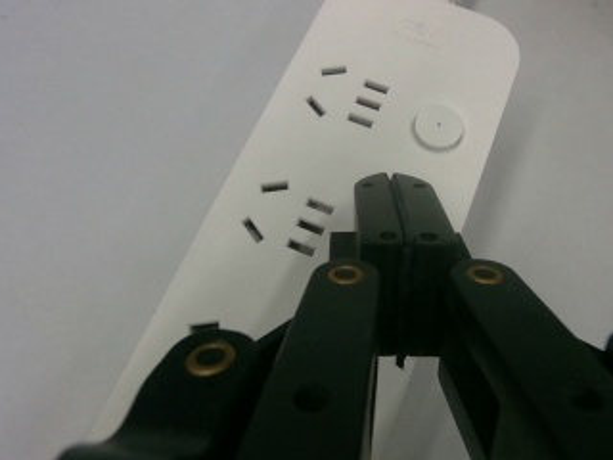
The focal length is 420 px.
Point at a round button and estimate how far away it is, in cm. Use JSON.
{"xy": [437, 121], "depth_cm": 12.5}
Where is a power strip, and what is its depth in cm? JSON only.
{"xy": [385, 104], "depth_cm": 12.8}
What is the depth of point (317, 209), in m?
0.119
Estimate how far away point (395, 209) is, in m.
0.092
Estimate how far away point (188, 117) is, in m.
0.162
